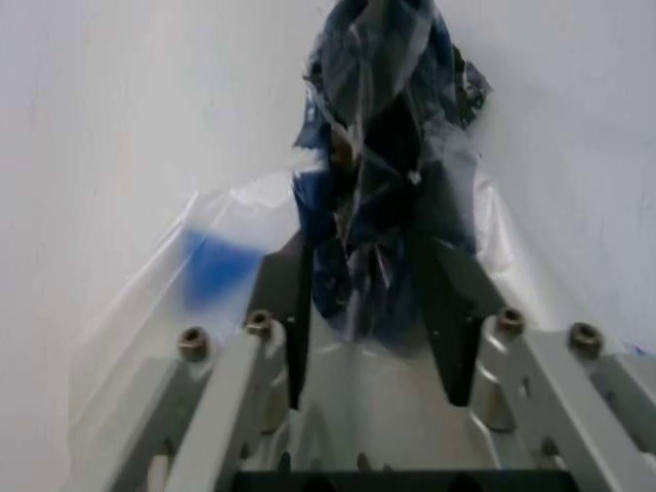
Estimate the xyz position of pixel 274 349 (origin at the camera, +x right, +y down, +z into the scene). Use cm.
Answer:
(-1.2, 1.8, 8.1)

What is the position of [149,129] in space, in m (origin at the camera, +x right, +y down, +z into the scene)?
(-0.119, -0.061, 0.223)

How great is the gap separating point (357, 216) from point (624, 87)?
0.388ft

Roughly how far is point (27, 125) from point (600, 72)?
38.5 cm

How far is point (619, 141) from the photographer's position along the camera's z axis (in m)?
0.134

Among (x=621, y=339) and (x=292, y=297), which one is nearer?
(x=292, y=297)

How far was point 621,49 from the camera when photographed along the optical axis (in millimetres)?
134

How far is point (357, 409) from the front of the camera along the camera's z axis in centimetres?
14.3

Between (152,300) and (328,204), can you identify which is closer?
(328,204)

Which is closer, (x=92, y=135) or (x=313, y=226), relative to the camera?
(x=313, y=226)

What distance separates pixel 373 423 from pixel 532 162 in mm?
110

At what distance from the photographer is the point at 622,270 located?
0.437 ft

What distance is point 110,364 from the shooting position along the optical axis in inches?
9.24

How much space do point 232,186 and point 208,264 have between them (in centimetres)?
3.9

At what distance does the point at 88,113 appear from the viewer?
244mm

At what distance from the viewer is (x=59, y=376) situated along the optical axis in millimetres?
254

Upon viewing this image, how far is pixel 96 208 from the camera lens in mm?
240

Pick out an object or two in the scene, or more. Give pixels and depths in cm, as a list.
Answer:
- garbage bag (380, 154): 11.4 cm
